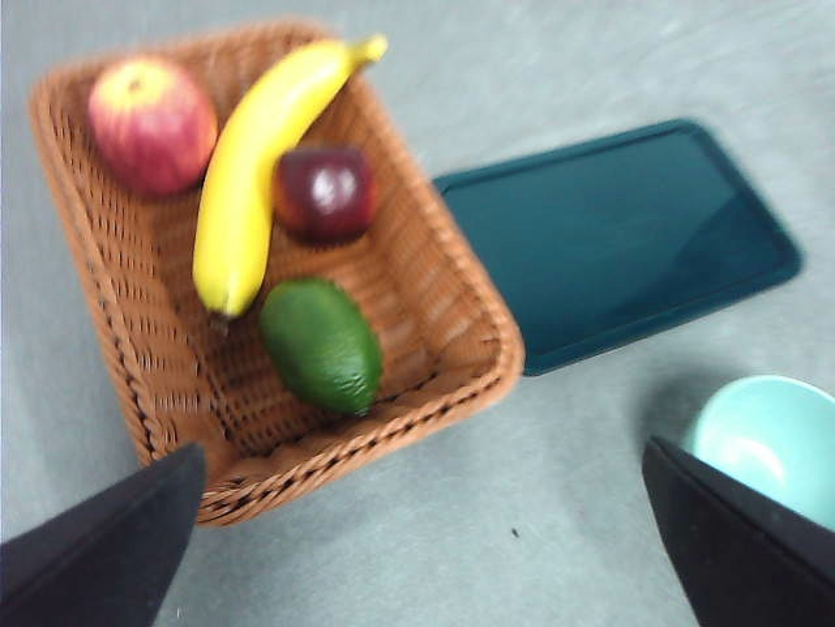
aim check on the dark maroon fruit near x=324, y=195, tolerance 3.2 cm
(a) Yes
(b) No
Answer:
(b) No
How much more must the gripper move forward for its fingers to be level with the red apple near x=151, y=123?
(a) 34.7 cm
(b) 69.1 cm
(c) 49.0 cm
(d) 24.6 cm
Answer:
(d) 24.6 cm
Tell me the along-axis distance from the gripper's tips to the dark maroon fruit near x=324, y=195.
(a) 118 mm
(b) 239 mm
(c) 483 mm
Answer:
(b) 239 mm
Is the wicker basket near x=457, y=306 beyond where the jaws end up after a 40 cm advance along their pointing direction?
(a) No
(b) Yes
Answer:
(a) No
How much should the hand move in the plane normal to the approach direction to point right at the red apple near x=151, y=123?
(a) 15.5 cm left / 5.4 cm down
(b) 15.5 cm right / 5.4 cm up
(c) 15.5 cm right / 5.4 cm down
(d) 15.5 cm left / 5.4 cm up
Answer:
(d) 15.5 cm left / 5.4 cm up
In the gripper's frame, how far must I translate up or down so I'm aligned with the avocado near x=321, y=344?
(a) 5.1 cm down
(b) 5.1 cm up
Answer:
(a) 5.1 cm down
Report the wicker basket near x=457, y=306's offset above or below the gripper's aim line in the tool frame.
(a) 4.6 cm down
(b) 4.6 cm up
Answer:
(a) 4.6 cm down
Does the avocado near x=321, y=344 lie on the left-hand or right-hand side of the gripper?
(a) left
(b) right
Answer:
(a) left
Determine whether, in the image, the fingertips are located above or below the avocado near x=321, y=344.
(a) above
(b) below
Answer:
(b) below
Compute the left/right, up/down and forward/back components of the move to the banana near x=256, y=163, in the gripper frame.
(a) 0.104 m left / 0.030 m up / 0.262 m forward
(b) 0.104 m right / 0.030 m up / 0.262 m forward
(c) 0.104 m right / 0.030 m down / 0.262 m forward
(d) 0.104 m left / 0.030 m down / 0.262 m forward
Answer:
(a) 0.104 m left / 0.030 m up / 0.262 m forward
